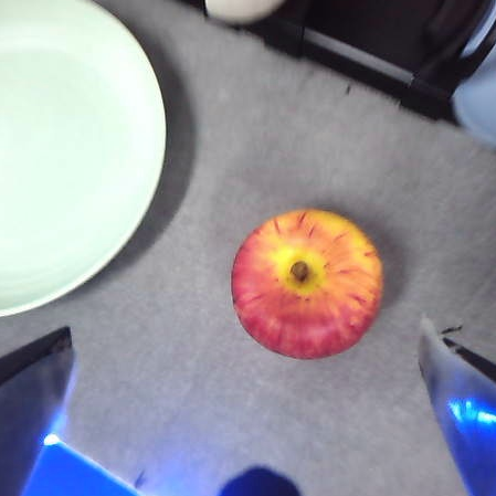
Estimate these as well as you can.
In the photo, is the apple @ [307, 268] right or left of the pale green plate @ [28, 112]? Right
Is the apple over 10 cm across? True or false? False
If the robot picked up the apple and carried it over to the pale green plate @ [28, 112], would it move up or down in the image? Up
